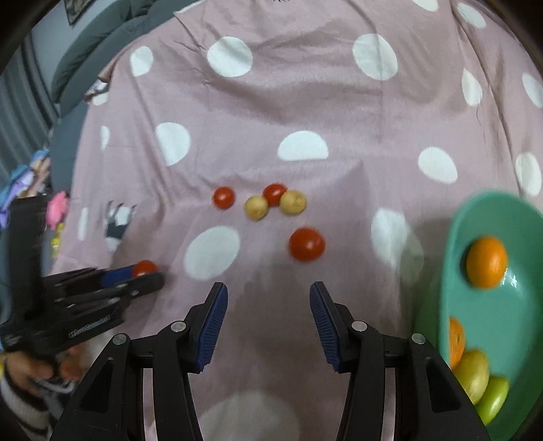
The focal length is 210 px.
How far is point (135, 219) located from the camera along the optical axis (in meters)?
0.242

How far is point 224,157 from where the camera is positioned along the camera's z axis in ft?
0.875

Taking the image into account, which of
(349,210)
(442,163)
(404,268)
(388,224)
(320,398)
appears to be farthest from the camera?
(442,163)

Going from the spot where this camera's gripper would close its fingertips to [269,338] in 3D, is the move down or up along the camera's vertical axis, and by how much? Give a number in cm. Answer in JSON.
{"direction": "down", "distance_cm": 4.5}

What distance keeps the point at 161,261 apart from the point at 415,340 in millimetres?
255

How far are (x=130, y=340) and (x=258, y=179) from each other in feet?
0.727

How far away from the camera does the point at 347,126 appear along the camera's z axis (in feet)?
0.828

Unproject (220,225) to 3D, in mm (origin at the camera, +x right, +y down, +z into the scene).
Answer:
(-60, -8, 246)

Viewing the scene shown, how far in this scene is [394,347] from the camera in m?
0.065

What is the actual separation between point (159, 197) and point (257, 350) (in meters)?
0.244

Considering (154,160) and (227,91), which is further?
(154,160)

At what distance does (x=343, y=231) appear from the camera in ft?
0.580

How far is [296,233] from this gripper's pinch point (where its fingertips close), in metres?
0.066

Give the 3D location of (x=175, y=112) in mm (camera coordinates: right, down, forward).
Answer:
(-148, -185, 261)

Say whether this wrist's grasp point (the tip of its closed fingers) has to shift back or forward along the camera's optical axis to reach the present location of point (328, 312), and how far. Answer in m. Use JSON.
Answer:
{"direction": "back", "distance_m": 0.041}

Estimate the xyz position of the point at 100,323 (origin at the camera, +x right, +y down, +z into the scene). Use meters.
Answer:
(-0.112, 0.060, 0.094)

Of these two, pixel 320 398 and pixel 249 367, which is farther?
pixel 249 367

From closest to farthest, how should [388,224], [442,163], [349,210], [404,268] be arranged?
[404,268] → [388,224] → [349,210] → [442,163]

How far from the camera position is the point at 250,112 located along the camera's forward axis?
26.5cm

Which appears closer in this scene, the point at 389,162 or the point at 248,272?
the point at 248,272

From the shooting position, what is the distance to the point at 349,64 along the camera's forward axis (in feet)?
0.634

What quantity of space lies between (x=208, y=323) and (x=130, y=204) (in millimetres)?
282

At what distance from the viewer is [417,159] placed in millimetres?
235

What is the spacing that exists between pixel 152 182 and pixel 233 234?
0.160m

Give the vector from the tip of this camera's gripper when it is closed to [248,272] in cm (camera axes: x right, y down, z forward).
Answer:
(-2.1, 0.2, 6.4)

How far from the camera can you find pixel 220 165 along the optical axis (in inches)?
10.42

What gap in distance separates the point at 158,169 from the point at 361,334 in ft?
1.050
